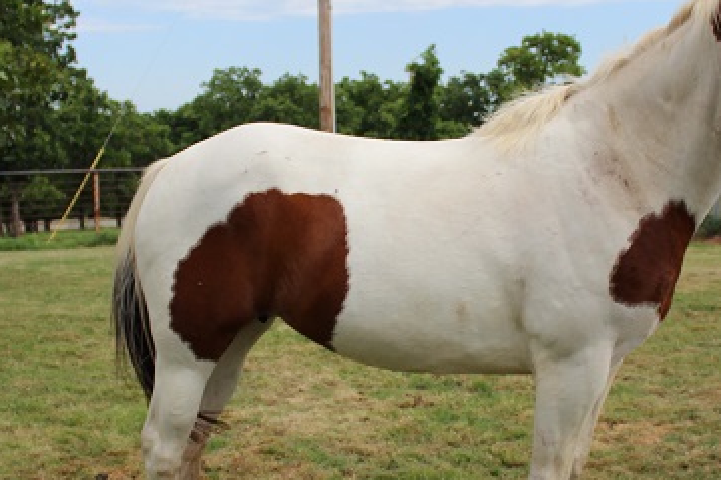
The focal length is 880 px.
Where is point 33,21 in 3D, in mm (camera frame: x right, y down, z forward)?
(-3036, -2020, 8532)

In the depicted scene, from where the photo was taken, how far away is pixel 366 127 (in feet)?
119

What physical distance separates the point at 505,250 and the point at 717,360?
16.3ft

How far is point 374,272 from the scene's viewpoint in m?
3.20

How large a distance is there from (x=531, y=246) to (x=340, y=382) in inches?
159

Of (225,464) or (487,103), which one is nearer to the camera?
(225,464)

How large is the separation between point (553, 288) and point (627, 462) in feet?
7.94

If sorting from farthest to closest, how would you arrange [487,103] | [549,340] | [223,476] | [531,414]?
[487,103], [531,414], [223,476], [549,340]

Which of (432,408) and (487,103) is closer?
(432,408)

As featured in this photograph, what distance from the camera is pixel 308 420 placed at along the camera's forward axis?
5.92m

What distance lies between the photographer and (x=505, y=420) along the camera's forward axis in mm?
5768

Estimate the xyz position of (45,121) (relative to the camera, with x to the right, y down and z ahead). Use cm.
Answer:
(-1011, -376, 2920)

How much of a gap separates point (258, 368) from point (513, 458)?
295 centimetres

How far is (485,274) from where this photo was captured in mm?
3121

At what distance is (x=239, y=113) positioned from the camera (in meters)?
39.6

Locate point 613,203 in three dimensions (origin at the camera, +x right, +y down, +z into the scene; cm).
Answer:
(89, -13, 308)

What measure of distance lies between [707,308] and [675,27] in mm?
7079

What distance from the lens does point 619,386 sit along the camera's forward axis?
21.8 ft

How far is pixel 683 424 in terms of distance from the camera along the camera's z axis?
567 cm

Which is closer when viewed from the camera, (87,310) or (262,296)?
(262,296)

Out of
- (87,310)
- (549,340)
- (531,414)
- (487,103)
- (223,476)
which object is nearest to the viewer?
(549,340)

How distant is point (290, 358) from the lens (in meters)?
7.76

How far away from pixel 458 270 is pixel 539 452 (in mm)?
728
